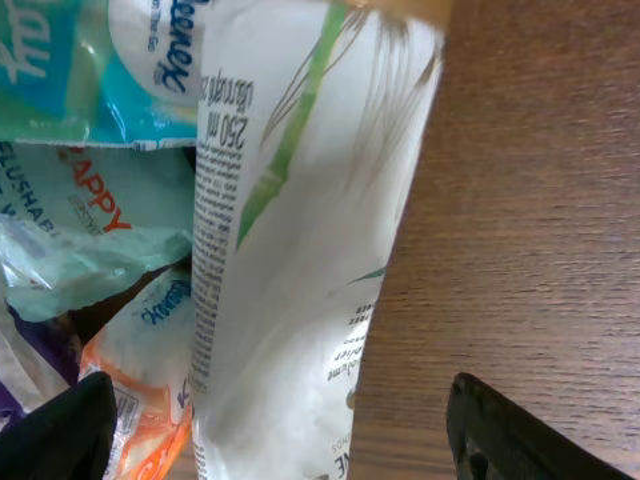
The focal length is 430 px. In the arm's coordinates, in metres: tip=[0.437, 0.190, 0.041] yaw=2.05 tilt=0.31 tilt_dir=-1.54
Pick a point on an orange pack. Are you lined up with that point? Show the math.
Orange pack: pixel (140, 387)
Going straight down, the gripper lands at: (282, 382)
Error right in the picture ≈ -0.035 m
Error up in the picture ≈ -0.005 m
Picture right, in the arm's axes = (cos(yaw), sin(yaw)) = (cos(2.05), sin(2.05)) = (-0.461, 0.887)
Picture up, in the arm's axes = (-sin(yaw), cos(yaw)) = (-0.887, -0.461)
Move = error right × picture right + error up × picture up = -0.035 × (-0.461, 0.887) + (-0.005) × (-0.887, -0.461) = (0.021, -0.029) m
Target = tip + move = (0.437, 0.190) + (0.021, -0.029) = (0.458, 0.161) m
Distance to move = √(0.021² + (-0.029)²) = 0.036 m
Lined up (within 0.02 m)? 0.036 ≥ 0.02, so no
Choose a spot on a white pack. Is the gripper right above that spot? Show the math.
White pack: pixel (300, 240)
Going straight down, the gripper lands at: (282, 382)
Error right in the picture ≈ 0.004 m
Error up in the picture ≈ 0.035 m
Picture right, in the arm's axes = (cos(yaw), sin(yaw)) = (cos(2.05), sin(2.05)) = (-0.461, 0.887)
Picture up, in the arm's axes = (-sin(yaw), cos(yaw)) = (-0.887, -0.461)
Move = error right × picture right + error up × picture up = 0.004 × (-0.461, 0.887) + 0.035 × (-0.887, -0.461) = (-0.033, -0.013) m
Target = tip + move = (0.437, 0.190) + (-0.033, -0.013) = (0.404, 0.177) m
Distance to move = √((-0.033)² + (-0.013)²) = 0.035 m
Lined up (within 0.02 m)? 0.035 ≥ 0.02, so no
